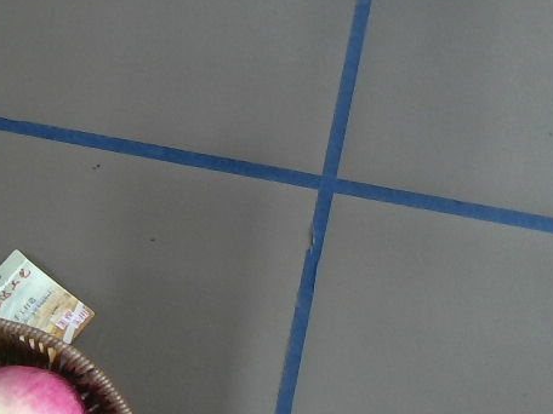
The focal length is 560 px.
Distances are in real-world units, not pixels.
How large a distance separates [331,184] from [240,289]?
9.5cm

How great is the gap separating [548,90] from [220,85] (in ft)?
0.732

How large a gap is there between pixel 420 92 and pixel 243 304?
18.8 cm

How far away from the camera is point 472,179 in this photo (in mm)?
379

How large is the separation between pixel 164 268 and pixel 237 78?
0.463 ft

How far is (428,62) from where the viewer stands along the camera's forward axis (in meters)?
0.386

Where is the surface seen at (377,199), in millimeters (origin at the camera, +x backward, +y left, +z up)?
(-381, -68, 5)

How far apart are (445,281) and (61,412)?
0.823 feet

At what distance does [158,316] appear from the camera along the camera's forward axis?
0.380m

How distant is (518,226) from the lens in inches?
14.83

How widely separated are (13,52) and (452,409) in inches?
15.35

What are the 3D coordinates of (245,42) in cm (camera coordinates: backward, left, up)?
(-39.1, 2.2, 11.5)

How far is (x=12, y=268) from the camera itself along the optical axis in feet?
1.249

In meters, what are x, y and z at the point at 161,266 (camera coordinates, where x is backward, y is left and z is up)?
(-0.382, 0.079, -0.041)

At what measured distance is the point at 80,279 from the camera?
38.4 centimetres

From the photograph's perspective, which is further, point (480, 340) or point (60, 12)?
point (60, 12)

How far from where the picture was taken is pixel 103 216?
1.266 ft

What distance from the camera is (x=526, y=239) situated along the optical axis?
376mm

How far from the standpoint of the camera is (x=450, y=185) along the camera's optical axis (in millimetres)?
380
